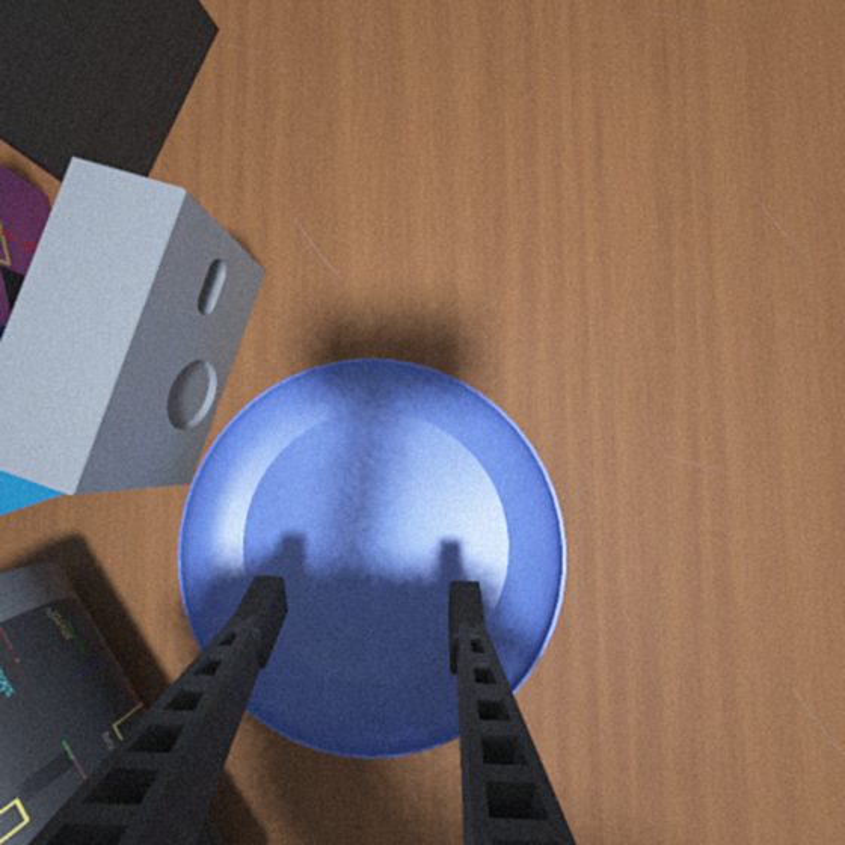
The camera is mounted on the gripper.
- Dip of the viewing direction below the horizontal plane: 84 deg
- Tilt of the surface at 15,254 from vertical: 0 deg
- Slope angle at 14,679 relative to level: 59 deg
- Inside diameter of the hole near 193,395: 1 in
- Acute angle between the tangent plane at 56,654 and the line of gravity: 9 deg
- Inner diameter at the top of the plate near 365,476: 6 in
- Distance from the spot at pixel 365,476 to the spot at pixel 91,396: 4 in
